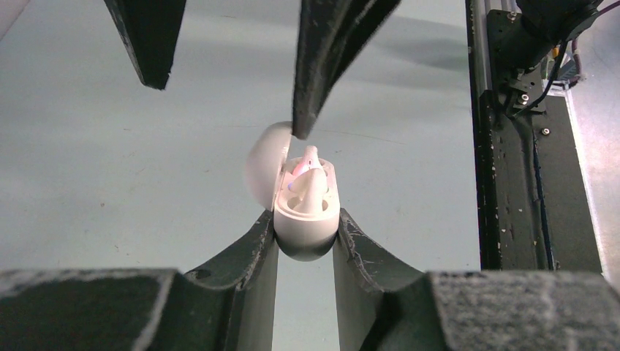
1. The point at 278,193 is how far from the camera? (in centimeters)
10.9 centimeters
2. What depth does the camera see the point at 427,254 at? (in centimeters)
36.8 centimeters
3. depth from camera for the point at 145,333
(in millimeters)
34 millimeters
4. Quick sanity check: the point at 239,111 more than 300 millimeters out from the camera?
Yes
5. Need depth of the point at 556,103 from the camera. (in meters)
0.458 meters
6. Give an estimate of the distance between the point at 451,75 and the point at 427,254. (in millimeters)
279 millimeters
